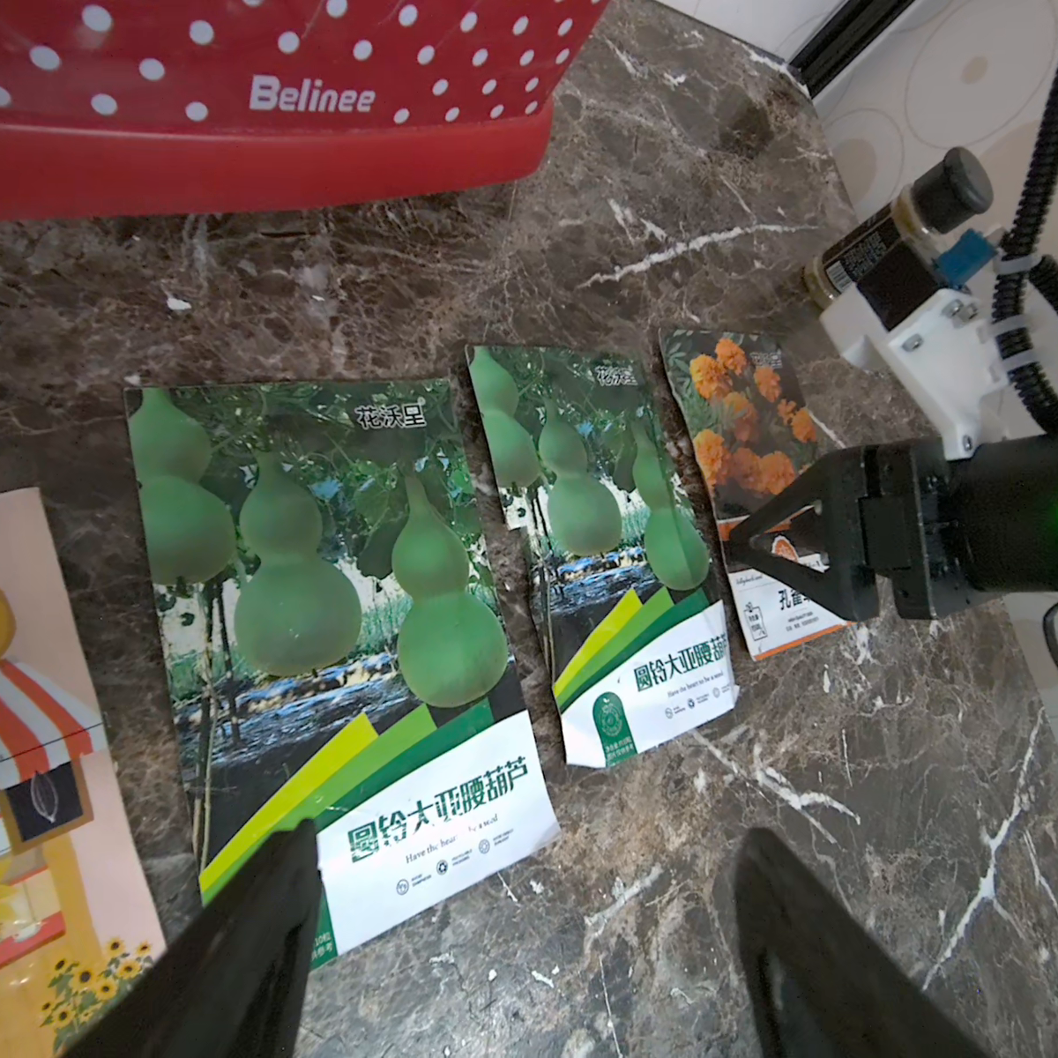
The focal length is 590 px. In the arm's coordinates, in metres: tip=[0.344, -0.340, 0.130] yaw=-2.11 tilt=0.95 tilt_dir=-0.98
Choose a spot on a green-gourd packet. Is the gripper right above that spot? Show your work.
Green-gourd packet: pixel (322, 595)
Where the gripper would land: (336, 817)
Gap right in the image ~ -0.012 m
Gap up in the image ~ 0.065 m
Image right, in the arm's axes = (cos(yaw), sin(yaw)) = (cos(-2.11), sin(-2.11)) = (-0.513, -0.858)
Image up, in the arm's axes = (-sin(yaw), cos(yaw)) = (0.858, -0.513)
Move = gap right * image right + gap up * image up = -0.012 * (-0.513, -0.858) + 0.065 * (0.858, -0.513) = (0.062, -0.023) m
Goal = tip + move = (0.344, -0.340) + (0.062, -0.023) = (0.406, -0.363) m
Distance to move = sqrt(0.062**2 + (-0.023)**2) = 0.066 m
Lined up (within 0.02 m)? 0.066 >= 0.02, so no
